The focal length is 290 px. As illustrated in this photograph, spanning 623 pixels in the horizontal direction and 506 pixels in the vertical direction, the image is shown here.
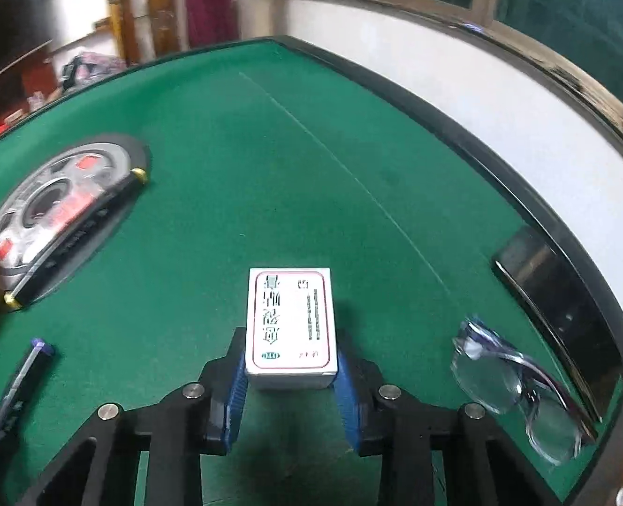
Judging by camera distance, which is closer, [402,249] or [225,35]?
[402,249]

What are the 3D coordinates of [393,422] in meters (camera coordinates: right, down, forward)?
(0.023, 0.046, 0.066)

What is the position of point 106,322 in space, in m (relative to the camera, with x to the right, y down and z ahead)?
(-0.116, 0.040, 0.130)

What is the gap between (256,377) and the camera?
9.5 centimetres

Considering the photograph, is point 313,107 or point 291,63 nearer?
point 313,107

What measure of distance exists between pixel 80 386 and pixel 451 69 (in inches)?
47.53

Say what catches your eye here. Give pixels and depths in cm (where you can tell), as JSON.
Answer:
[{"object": "flat black slab", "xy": [560, 313]}, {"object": "small white printed box", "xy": [290, 323], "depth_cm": 10.4}, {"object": "purple-capped marker", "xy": [23, 374]}]

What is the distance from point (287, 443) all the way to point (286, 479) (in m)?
0.017

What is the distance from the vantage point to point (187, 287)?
0.149 m

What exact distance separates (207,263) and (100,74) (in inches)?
71.15

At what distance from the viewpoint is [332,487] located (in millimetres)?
95

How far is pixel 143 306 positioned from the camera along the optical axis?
13.9 cm

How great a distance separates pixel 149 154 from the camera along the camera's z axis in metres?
0.226

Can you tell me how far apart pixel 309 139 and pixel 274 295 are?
0.589 ft

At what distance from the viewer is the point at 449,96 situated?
0.875 meters

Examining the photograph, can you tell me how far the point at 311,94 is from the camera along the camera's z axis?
313 millimetres

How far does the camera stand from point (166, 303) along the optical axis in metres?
0.142
